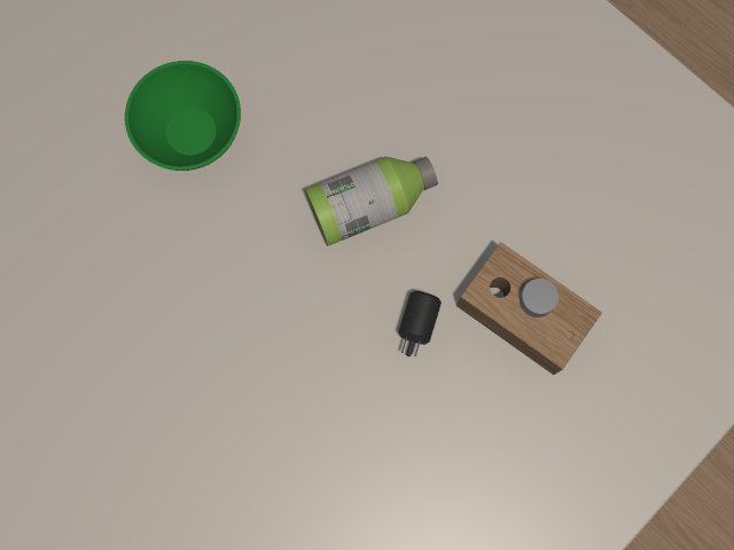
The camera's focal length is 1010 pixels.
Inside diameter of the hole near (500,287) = 1.9 centimeters
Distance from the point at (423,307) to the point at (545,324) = 11.3 centimeters
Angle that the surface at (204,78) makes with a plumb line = 26°
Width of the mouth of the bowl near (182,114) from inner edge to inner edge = 10.4 centimeters
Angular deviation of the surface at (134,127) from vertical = 23°
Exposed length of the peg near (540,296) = 2.0 centimeters
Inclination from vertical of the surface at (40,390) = 90°
